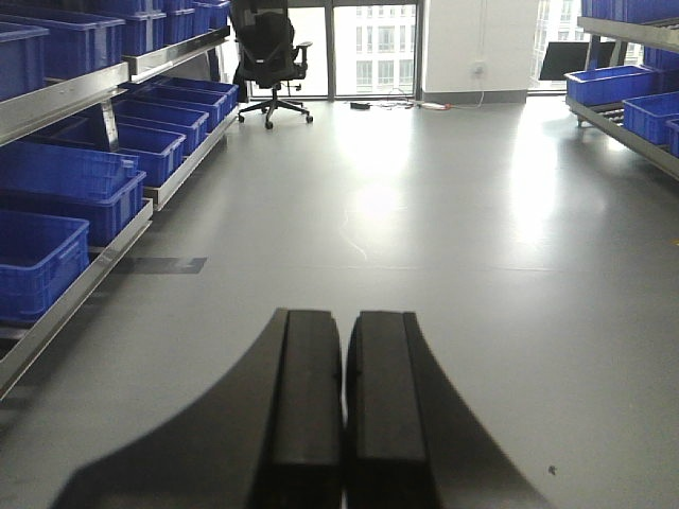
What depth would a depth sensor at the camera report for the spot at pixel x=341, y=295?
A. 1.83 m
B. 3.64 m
A. 1.83 m
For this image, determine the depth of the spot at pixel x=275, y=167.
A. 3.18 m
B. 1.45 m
A. 3.18 m
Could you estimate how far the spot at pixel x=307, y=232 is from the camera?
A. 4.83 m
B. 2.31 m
B. 2.31 m
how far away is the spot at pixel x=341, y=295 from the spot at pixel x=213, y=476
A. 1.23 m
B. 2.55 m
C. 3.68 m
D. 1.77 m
D. 1.77 m
